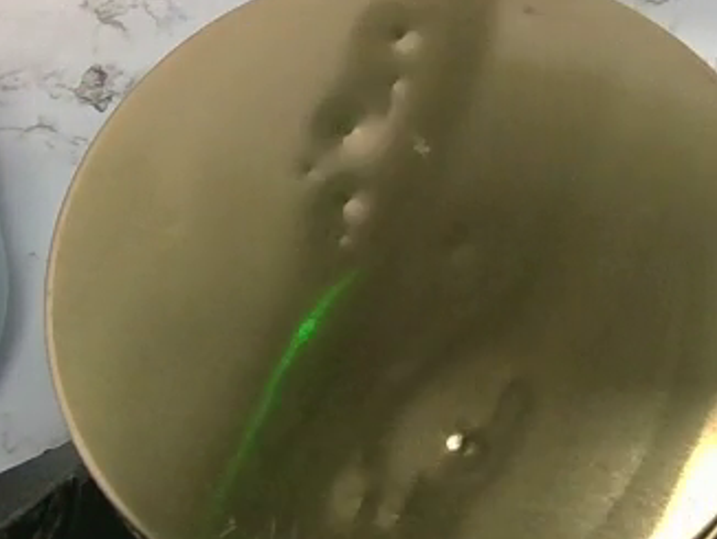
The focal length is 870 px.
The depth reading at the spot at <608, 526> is 7.7 cm.
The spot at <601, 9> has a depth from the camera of 10.3 cm.
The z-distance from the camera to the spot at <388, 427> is 8.3 cm.
